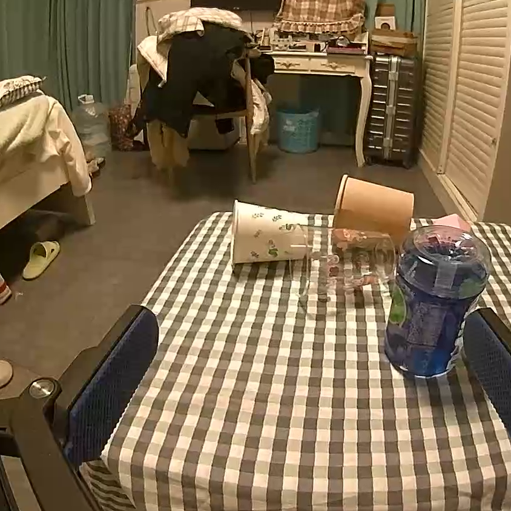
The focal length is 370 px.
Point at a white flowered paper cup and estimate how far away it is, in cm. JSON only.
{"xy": [263, 237], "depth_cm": 38.4}
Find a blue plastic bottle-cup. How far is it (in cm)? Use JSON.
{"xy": [436, 304], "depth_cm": 23.6}
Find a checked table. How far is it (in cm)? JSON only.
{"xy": [299, 425], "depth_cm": 22.6}
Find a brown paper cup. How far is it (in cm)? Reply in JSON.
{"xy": [376, 204], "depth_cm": 40.9}
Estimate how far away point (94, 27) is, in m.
2.58
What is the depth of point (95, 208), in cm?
164.2
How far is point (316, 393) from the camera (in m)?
0.25
